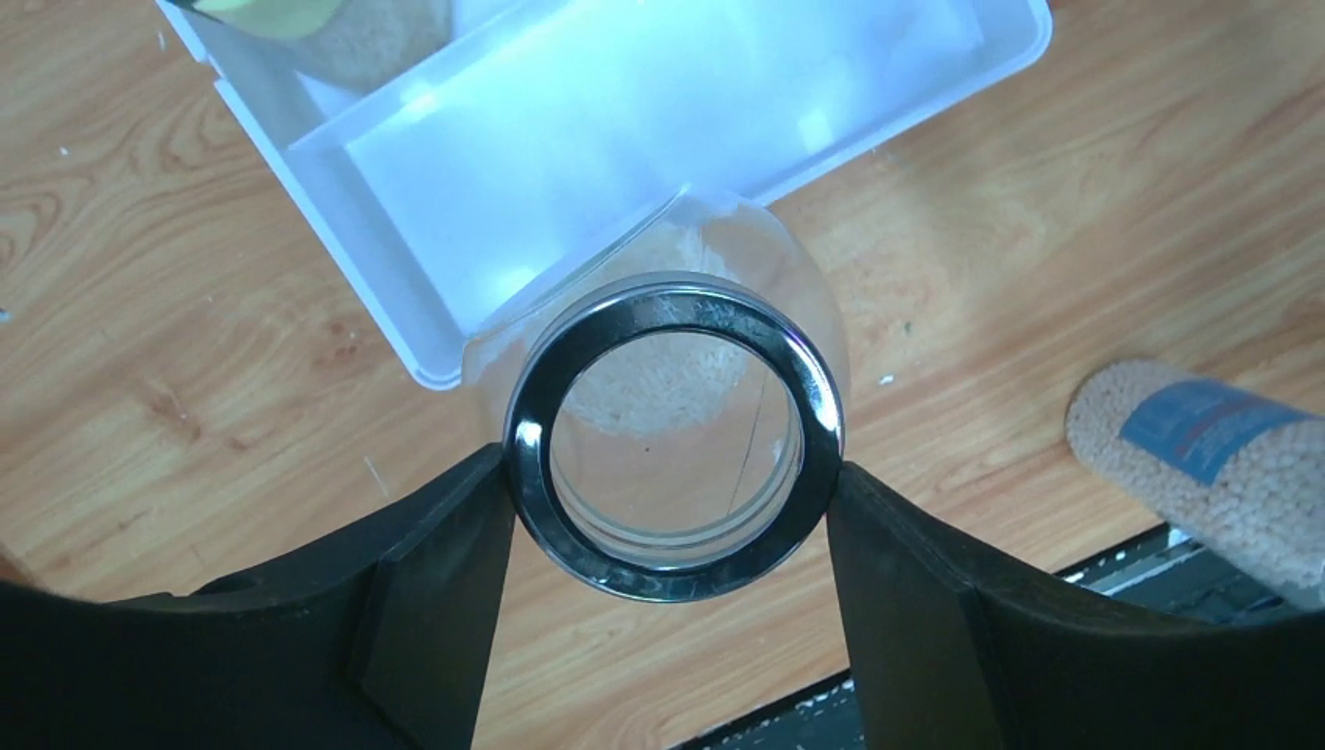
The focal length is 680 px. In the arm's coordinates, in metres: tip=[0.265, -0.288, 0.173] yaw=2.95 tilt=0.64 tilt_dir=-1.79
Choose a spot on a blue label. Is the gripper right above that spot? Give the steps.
Blue label: at (1199, 421)
Where the gripper would land: (671, 466)
Error right in the picture ≈ 0.198 m
Error up in the picture ≈ -0.016 m (measured in the arm's xy plane; from this camera angle, the point appears above the landing spot)
Picture right, in the arm's axes = (cos(yaw), sin(yaw)) = (cos(2.95), sin(2.95)) = (-0.982, 0.190)
Picture up, in the arm's axes = (-sin(yaw), cos(yaw)) = (-0.190, -0.982)
Move = error right × picture right + error up × picture up = 0.198 × (-0.982, 0.190) + (-0.016) × (-0.190, -0.982) = (-0.191, 0.053) m
Target = tip + move = (0.265, -0.288) + (-0.191, 0.053) = (0.074, -0.235) m
Distance to move = √((-0.191)² + 0.053²) = 0.198 m
Lined up (within 0.02 m)? 0.198 ≥ 0.02, so no
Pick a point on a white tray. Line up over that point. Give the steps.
White tray: at (466, 175)
Where the gripper would land: (671, 466)
Error right in the picture ≈ -0.086 m
Error up in the picture ≈ 0.070 m
Picture right, in the arm's axes = (cos(yaw), sin(yaw)) = (cos(2.95), sin(2.95)) = (-0.982, 0.190)
Picture up, in the arm's axes = (-sin(yaw), cos(yaw)) = (-0.190, -0.982)
Move = error right × picture right + error up × picture up = -0.086 × (-0.982, 0.190) + 0.070 × (-0.190, -0.982) = (0.071, -0.085) m
Target = tip + move = (0.265, -0.288) + (0.071, -0.085) = (0.336, -0.373) m
Distance to move = √(0.071² + (-0.085)²) = 0.111 m
Lined up before moving (within 0.02 m)? 0.111 ≥ 0.02, so no
